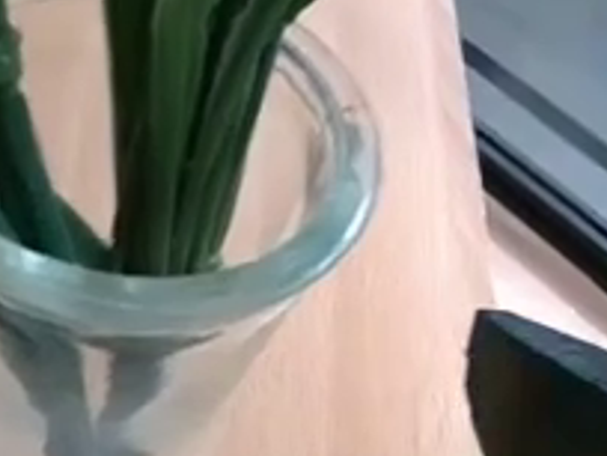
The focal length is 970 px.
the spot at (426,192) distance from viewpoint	12 inches
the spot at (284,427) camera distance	9 inches
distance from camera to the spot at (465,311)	11 inches
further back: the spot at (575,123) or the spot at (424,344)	the spot at (575,123)
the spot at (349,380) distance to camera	10 inches
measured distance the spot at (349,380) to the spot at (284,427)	1 inch
